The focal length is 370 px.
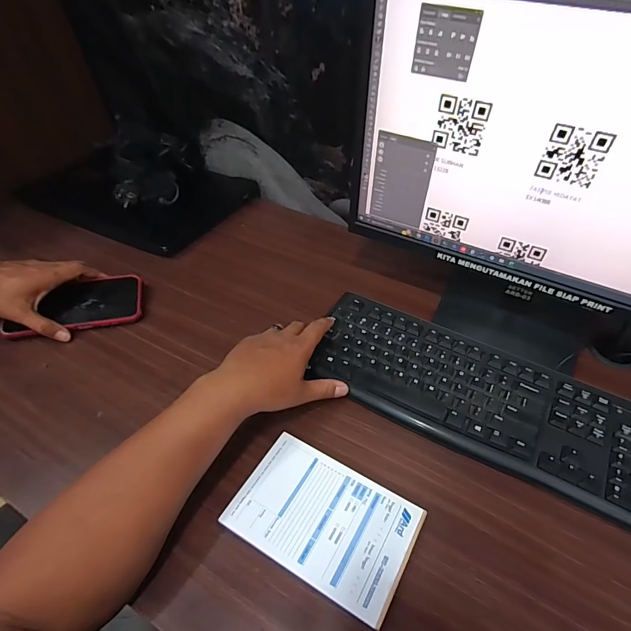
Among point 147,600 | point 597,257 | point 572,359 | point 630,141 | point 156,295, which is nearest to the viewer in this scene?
point 147,600

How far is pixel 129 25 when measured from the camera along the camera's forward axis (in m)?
0.73

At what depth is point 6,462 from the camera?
0.39m

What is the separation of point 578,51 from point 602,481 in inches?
15.35

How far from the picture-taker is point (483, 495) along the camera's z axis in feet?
1.12

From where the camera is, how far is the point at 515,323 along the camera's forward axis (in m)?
0.49

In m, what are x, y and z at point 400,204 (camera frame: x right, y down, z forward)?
(0.112, -0.139, 0.487)

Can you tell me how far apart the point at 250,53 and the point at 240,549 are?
69.1 cm

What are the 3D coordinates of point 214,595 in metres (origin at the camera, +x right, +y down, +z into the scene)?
(-0.085, 0.241, 0.298)

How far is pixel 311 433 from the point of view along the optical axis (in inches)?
15.64

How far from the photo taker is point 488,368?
429 mm

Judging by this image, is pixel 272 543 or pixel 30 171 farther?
pixel 30 171

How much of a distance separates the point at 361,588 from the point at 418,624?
0.05m

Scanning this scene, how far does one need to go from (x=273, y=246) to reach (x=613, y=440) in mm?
558

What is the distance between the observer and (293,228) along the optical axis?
72.5cm

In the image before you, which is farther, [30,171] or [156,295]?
[30,171]

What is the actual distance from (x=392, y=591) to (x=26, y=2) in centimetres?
105.1

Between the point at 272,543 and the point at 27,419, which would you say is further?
the point at 27,419

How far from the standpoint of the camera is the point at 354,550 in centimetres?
31.0

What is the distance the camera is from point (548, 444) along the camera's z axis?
14.08 inches

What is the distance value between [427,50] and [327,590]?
1.658ft

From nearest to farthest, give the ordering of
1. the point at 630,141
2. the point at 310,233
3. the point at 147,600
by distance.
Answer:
the point at 147,600 < the point at 630,141 < the point at 310,233

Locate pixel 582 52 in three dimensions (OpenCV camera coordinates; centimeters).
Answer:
(22.7, -21.9, 32.2)
